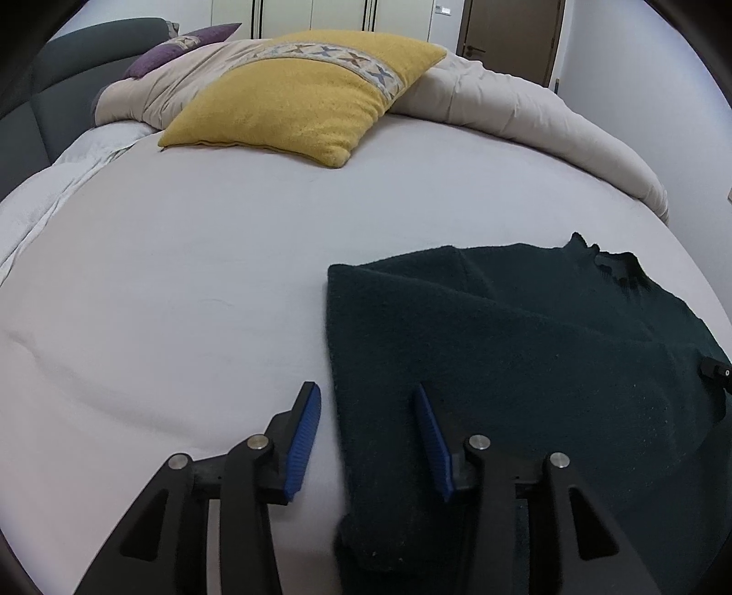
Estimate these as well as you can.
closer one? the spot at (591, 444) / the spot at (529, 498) The spot at (529, 498).
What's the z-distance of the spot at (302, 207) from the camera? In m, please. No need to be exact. 0.22m.
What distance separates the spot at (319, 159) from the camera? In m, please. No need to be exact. 0.28m.
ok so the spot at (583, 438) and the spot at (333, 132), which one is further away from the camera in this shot The spot at (333, 132).
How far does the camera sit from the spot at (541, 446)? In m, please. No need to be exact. 0.10m.
